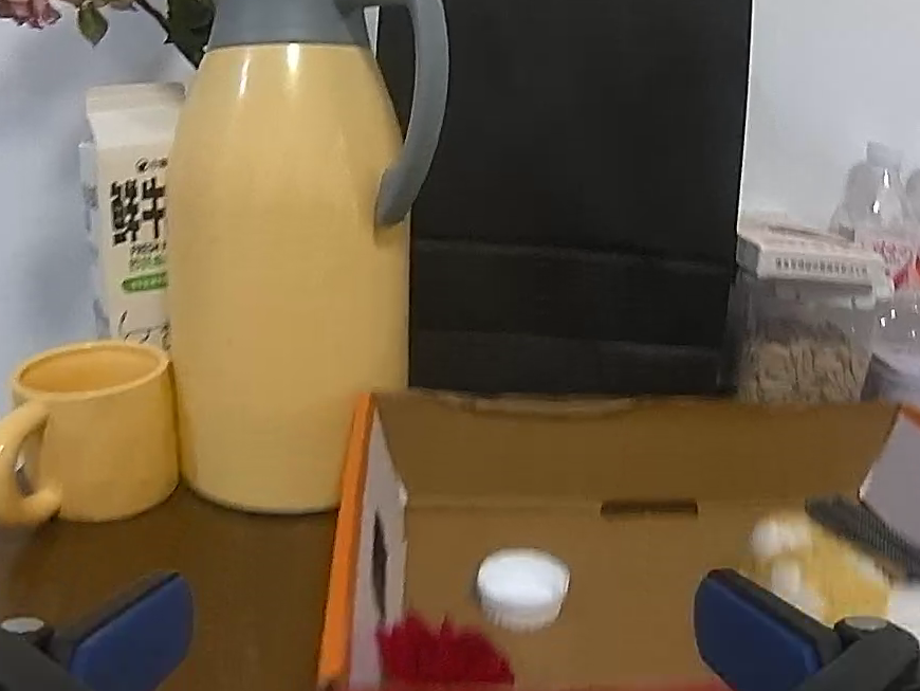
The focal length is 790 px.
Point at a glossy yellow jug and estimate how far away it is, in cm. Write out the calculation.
Pixel: (292, 267)
Edge pixels: (169, 199), (408, 233)
Span in the image = √((408 − 169)² + (233 − 199)²) = 241 px
Real span ≈ 12.8 cm
Distance = focal length × real span ÷ span in the image = 790 × 12.8 ÷ 241 = 42.0 cm
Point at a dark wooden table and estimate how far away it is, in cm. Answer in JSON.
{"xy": [237, 553], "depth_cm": 39.1}
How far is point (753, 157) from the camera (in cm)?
60.9
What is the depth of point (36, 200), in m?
0.638
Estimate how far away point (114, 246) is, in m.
0.464
